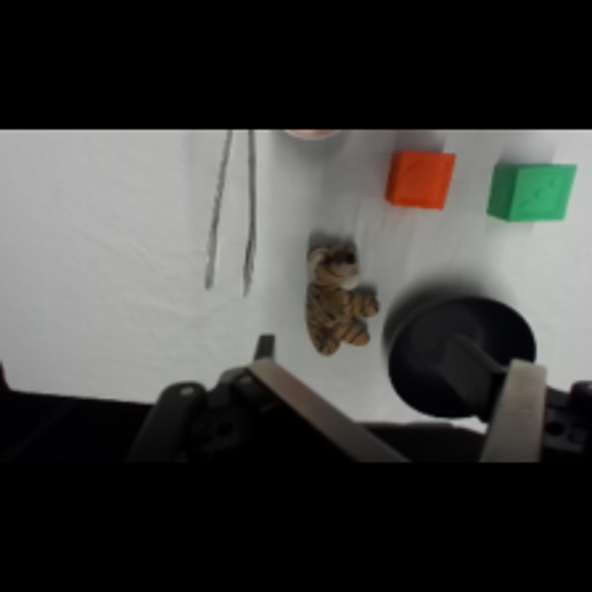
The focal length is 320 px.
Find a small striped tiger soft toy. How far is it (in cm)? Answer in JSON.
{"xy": [334, 313], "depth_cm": 36.6}
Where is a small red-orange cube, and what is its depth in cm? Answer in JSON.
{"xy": [418, 181], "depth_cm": 33.0}
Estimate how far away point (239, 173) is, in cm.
38.5
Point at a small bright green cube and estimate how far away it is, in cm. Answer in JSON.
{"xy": [519, 191], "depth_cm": 32.4}
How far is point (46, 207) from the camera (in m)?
0.42
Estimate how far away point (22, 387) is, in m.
0.53
